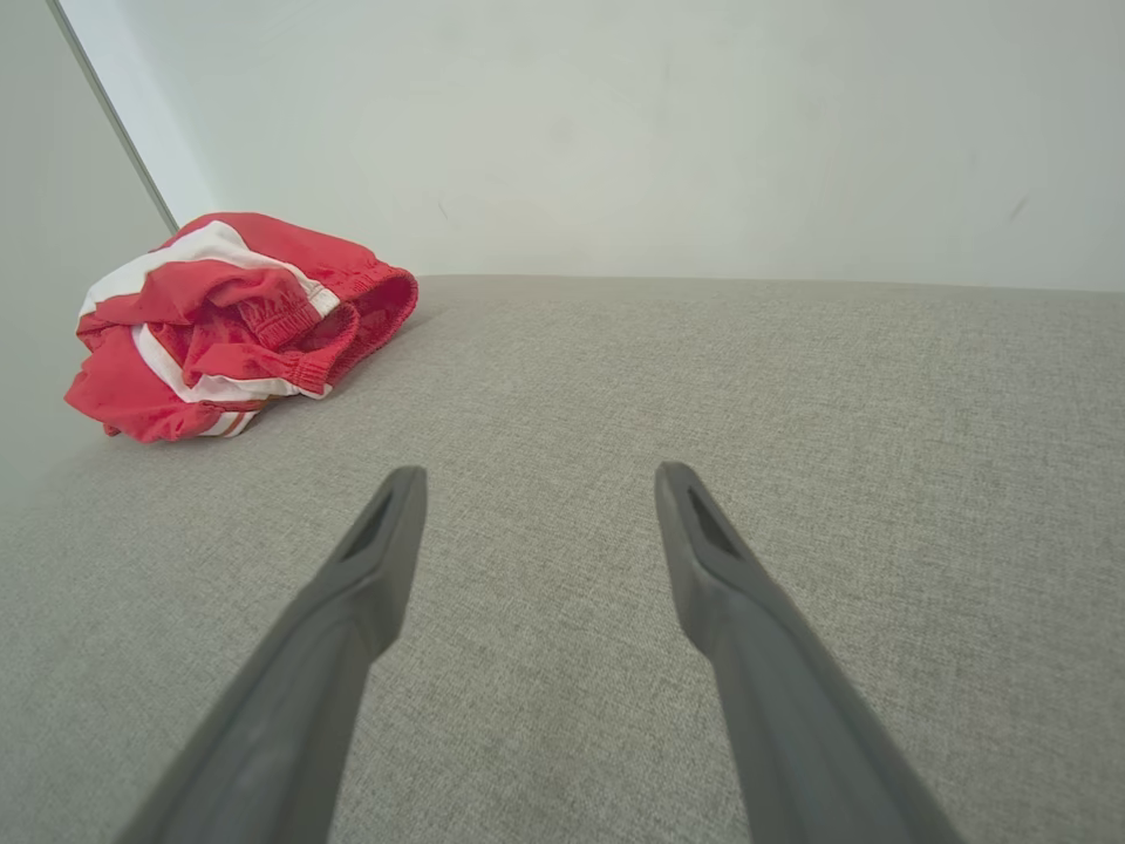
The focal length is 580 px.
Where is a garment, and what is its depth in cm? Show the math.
Pixel: (232, 322)
Edge pixels: (89, 416), (359, 244)
Apparent size = √((359 − 89)² + (416 − 244)²) = 320 px
Real size ≈ 20.7 cm
Depth = focal length × real size ÷ apparent size = 580 × 20.7 ÷ 320 = 37.5 cm
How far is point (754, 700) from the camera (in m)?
0.07
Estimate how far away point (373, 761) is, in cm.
16.5
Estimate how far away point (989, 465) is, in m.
0.19
